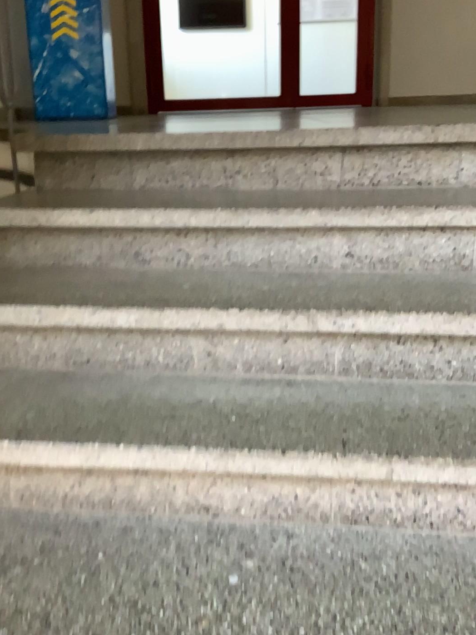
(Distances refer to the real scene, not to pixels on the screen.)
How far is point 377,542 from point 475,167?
105 cm

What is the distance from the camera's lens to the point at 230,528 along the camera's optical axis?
133cm

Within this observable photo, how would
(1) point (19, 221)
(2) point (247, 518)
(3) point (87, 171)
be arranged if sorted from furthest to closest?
1. (3) point (87, 171)
2. (1) point (19, 221)
3. (2) point (247, 518)

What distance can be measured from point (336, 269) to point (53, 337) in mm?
675

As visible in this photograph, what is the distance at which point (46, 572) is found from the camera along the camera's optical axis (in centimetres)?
123

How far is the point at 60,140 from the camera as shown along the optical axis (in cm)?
217

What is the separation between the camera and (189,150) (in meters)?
2.05

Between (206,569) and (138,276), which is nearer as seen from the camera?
(206,569)

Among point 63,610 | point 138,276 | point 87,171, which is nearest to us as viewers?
point 63,610

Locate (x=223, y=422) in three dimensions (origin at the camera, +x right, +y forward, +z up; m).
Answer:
(-0.03, 1.40, -0.20)

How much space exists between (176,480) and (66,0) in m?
2.86

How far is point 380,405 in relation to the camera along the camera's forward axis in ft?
4.73

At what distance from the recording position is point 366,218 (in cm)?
174

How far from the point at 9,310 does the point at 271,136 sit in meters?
0.90

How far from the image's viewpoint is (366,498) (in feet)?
4.33

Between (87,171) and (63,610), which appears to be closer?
(63,610)

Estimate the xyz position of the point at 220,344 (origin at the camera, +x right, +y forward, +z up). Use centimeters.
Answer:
(-4, 157, -6)

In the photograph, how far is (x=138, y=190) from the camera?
1931mm

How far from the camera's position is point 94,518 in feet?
4.49

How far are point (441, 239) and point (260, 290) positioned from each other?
18.1 inches

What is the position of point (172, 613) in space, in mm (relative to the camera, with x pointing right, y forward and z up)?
(-100, 1128, -453)

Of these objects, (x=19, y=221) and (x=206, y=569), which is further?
(x=19, y=221)

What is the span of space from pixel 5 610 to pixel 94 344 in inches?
24.3
